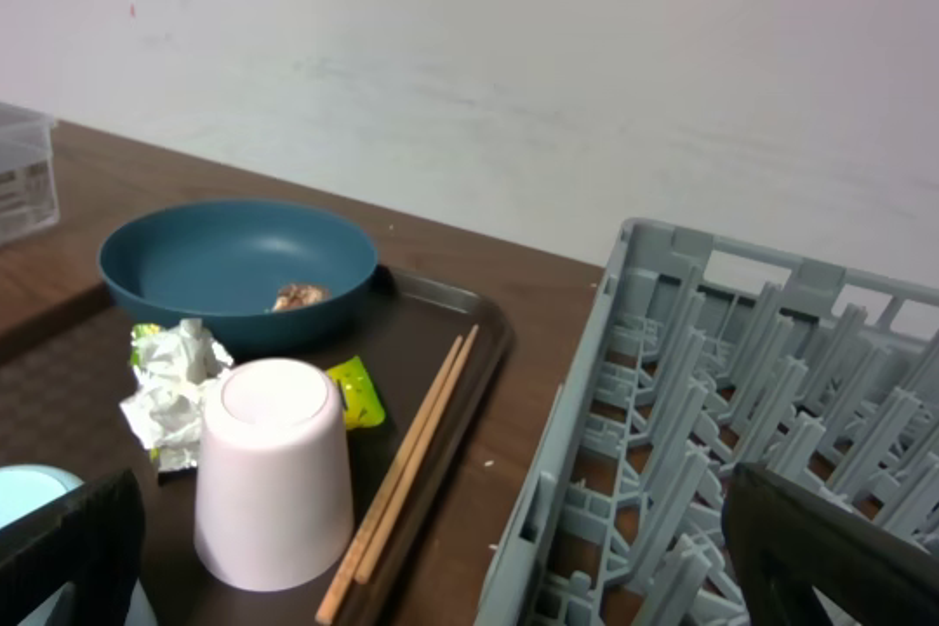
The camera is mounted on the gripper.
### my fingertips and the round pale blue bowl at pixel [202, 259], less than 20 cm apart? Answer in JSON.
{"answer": false}

